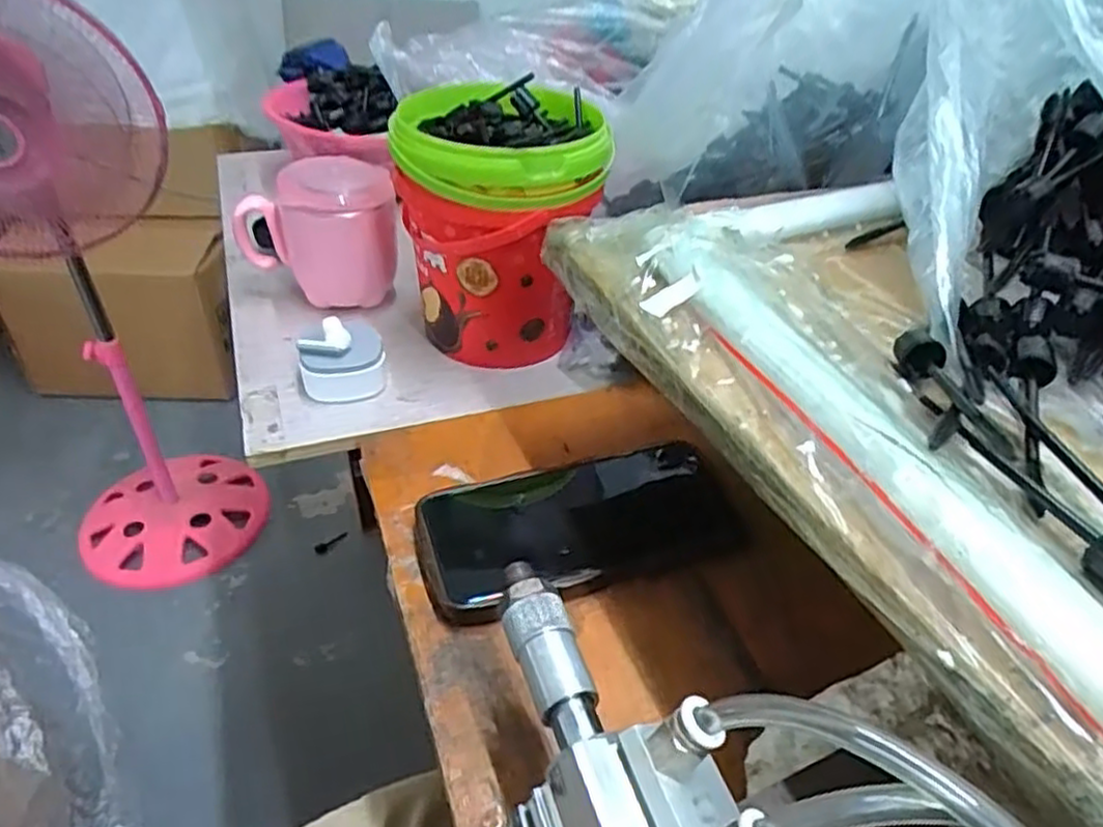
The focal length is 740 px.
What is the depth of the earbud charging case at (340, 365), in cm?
47.9
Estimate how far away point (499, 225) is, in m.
0.439
